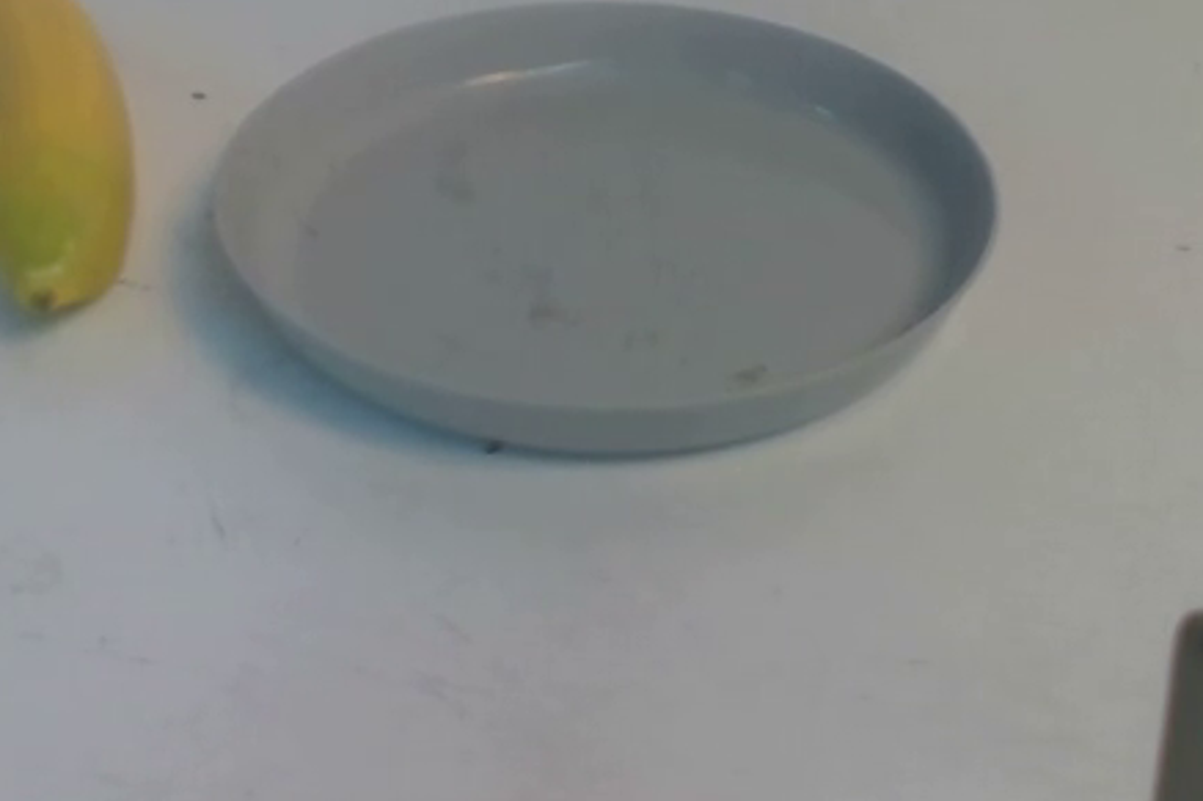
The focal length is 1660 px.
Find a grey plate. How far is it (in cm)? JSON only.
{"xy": [604, 213], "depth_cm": 43.4}
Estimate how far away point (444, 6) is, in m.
0.53
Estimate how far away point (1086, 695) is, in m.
0.32
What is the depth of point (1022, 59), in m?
0.52
